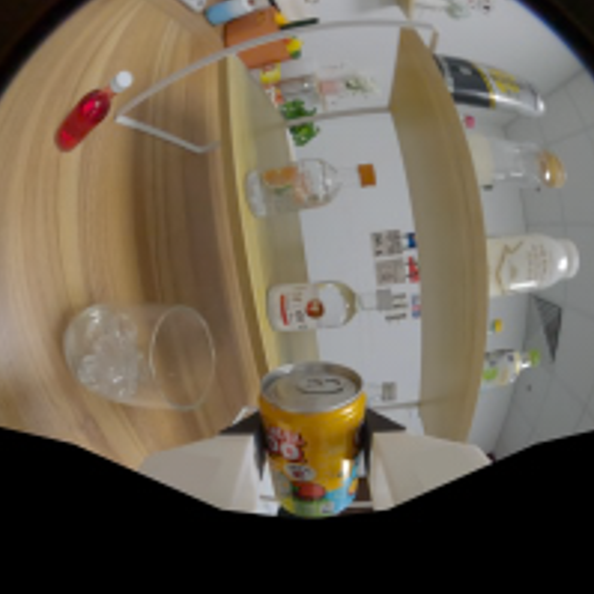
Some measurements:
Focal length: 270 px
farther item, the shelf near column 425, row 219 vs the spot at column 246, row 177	shelf near column 425, row 219
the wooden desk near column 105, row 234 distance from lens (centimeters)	20.8
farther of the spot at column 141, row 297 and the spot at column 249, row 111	spot at column 141, row 297
